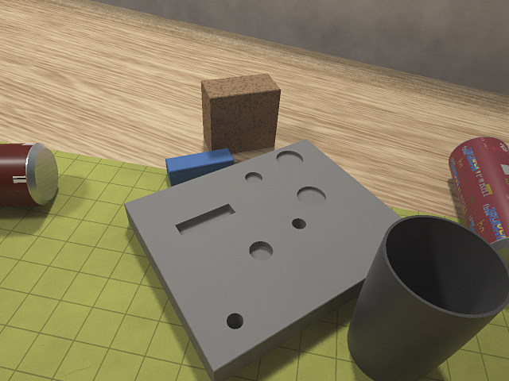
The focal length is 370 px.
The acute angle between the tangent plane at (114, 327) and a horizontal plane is 0°.
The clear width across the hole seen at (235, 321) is 0.4 in.
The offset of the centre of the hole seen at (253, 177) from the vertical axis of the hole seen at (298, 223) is 2.5 in.
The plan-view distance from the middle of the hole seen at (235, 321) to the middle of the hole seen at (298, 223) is 3.8 in.
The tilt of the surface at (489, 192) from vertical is 49°.
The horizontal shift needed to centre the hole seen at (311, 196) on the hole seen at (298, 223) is 1.4 in.
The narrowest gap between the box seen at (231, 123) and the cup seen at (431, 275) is 7.9 in.
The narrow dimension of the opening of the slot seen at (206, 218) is 0.5 in.
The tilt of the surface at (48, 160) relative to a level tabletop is 90°.
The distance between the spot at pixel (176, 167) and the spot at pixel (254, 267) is 5.3 in.
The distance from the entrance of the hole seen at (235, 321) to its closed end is 0.6 in.
